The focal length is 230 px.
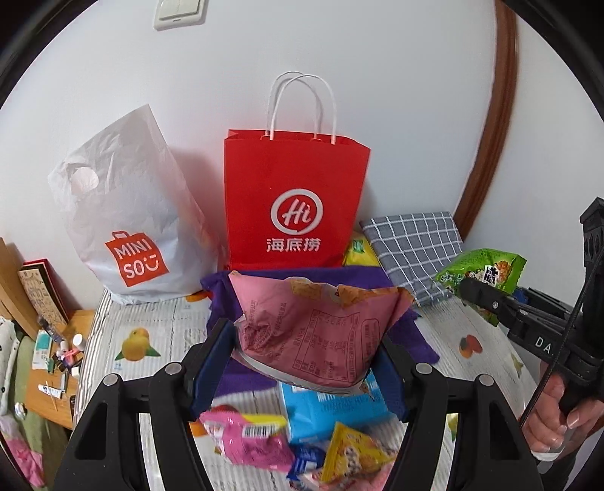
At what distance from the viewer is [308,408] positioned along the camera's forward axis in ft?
0.727

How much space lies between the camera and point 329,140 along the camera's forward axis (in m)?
0.396

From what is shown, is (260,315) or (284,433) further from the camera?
(284,433)

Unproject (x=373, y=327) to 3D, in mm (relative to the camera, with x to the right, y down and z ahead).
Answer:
(32, 28, 93)

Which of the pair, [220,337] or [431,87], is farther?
[431,87]

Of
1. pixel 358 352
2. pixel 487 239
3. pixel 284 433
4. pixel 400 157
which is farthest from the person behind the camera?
pixel 487 239

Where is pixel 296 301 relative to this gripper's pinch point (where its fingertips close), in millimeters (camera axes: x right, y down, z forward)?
(0, -18, -31)

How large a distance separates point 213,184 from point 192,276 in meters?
0.176

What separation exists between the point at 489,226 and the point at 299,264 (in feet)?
2.006

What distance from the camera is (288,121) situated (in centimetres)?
36.2

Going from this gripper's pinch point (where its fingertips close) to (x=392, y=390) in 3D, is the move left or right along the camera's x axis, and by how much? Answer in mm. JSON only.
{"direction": "right", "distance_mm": 35}

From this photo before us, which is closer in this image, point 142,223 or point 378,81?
point 142,223

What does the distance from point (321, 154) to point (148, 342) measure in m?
0.402

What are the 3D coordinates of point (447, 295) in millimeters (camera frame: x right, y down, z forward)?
(353, 80, 462)

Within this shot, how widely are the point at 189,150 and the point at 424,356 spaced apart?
54.0cm

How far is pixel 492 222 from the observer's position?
0.521 meters

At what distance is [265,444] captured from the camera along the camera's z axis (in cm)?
18.5

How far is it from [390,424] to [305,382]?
27.5 cm

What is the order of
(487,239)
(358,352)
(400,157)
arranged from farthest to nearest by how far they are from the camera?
(487,239), (400,157), (358,352)

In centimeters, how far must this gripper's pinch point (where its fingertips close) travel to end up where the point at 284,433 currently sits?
17.4

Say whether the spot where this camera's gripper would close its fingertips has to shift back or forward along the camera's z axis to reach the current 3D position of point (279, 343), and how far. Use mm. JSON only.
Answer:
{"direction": "back", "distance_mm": 35}

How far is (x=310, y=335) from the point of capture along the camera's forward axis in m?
0.096

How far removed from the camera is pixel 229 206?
0.336 meters

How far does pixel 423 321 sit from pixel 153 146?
1.806ft

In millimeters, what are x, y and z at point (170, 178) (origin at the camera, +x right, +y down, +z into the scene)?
(-178, -117, 277)

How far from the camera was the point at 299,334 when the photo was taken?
0.096m

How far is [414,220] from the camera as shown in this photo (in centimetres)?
54.5
